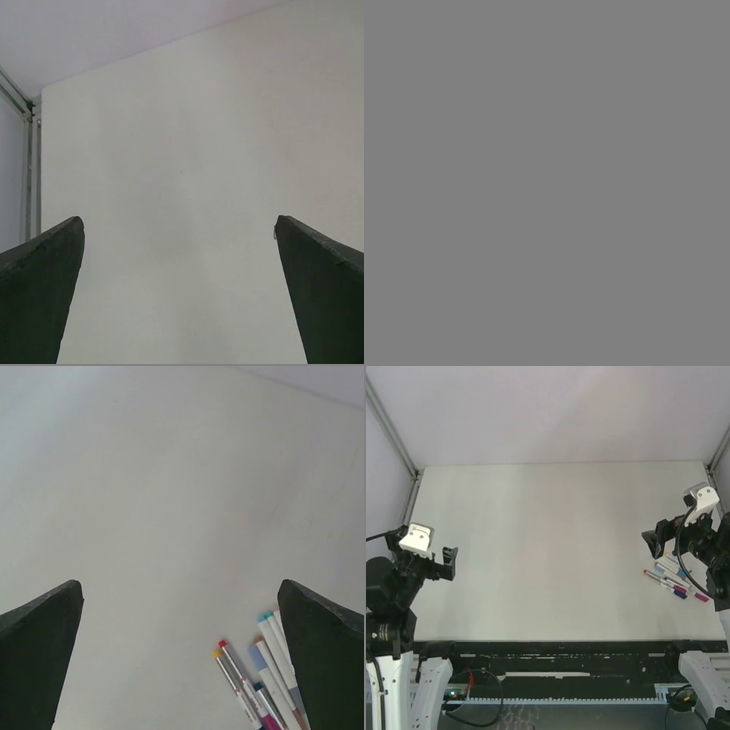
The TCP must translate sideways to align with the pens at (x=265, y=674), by 0.102 meters right.
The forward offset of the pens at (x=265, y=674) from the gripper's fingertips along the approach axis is 0.050 meters.
